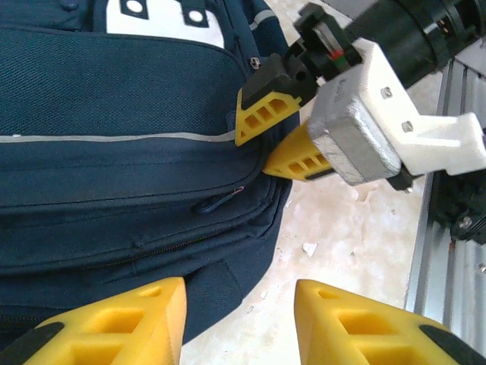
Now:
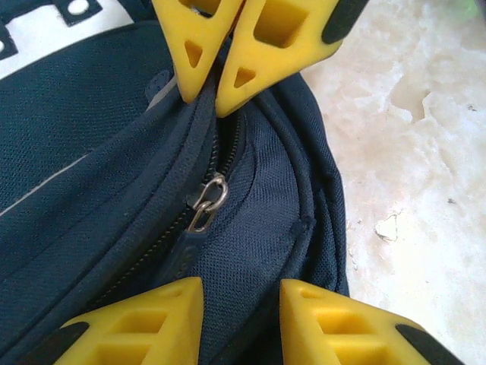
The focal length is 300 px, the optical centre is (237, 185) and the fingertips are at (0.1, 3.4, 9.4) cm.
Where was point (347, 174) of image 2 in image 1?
[303, 207]
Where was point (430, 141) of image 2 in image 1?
[360, 216]
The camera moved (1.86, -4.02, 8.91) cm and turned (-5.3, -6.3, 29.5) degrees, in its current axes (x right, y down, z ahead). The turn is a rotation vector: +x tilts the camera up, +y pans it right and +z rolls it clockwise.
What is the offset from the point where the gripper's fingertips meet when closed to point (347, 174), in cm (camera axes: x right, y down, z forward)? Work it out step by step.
Same point in image 1: (303, 207)
Lens distortion: small
Without the rotation = (303, 207) rotated by (5.3, 6.3, -29.5) degrees = (333, 136)
Parallax in y = 136 - 174 = -38 px
Pixels from centre = 136 - 185 = -49 px
Depth = (focal length * move down - pixels from centre * move ahead) / parallax = (300 * (-4.02) - (-49) * 8.91) / (-38) = (-1206 - (-436.59)) / (-38) = -769.41 / (-38) = 20.2 cm
Right of the camera = (x - centre x) * depth / focal length = (347 - 237) * 20.2 / 300 = 7.4 cm
Down from the camera = (y - centre y) * depth / focal length = (174 - 185) * 20.2 / 300 = -0.7 cm
From the fingertips = (right, down, depth) - fingertips = (7.4, -0.7, 20.2) - (0.1, 3.4, 9.4) = (7.3, -4.1, 10.8) cm
Between the fingers? no
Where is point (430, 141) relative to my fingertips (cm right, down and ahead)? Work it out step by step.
Same point in image 1: (360, 216)
Lens distortion: small
Without the rotation = (360, 216) rotated by (5.3, 6.3, -29.5) degrees = (392, 113)
Parallax in x = 392 - 430 = -38 px
Pixels from centre = 392 - 237 = 155 px
Depth = (focal length * move right - pixels from centre * move ahead) / parallax = (300 * 1.86 - 155 * 8.91) / (-38) = (558 - 1381.05) / (-38) = -823.05 / (-38) = 21.7 cm
Right of the camera = (x - centre x) * depth / focal length = (430 - 237) * 21.7 / 300 = 14.0 cm
Down from the camera = (y - centre y) * depth / focal length = (141 - 185) * 21.7 / 300 = -3.2 cm
From the fingertips = (right, down, depth) - fingertips = (14.0, -3.2, 21.7) - (0.1, 3.4, 9.4) = (13.9, -6.6, 12.3) cm
Between the fingers? no
